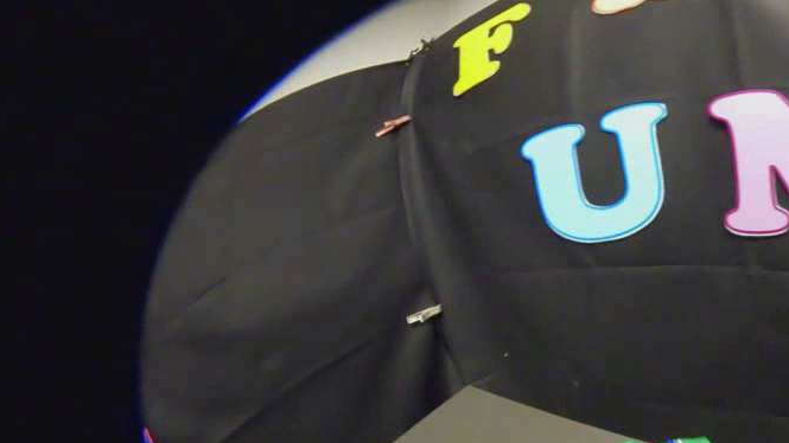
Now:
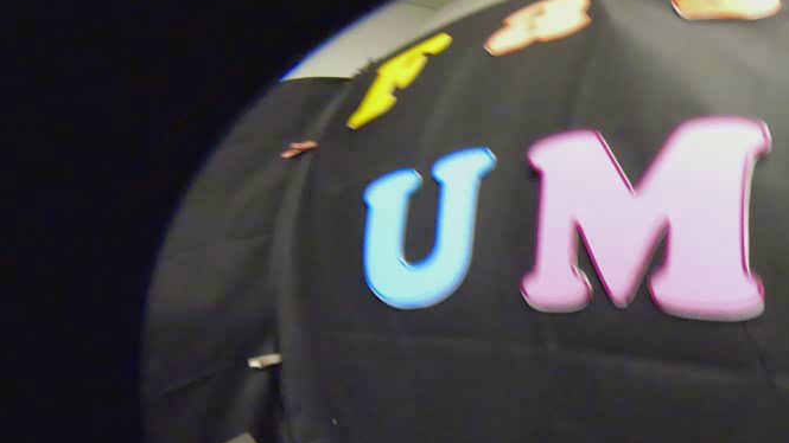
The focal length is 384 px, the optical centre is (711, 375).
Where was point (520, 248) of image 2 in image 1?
[714, 186]
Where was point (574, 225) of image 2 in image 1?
[770, 167]
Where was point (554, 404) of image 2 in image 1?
[764, 319]
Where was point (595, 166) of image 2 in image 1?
[779, 117]
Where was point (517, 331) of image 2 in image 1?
[717, 257]
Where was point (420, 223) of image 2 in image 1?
[599, 169]
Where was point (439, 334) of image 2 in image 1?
[634, 264]
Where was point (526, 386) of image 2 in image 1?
[736, 305]
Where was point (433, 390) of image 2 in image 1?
[631, 314]
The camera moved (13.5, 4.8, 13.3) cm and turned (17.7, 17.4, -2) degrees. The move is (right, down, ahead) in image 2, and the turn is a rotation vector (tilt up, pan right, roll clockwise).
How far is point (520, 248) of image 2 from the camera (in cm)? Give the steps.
Same point in image 1: (714, 186)
Lens distortion: too large to triangulate
Estimated depth ~ 52.9 cm
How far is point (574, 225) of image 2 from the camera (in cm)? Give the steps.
Same point in image 1: (770, 167)
Lens distortion: too large to triangulate
Estimated depth ~ 51.3 cm
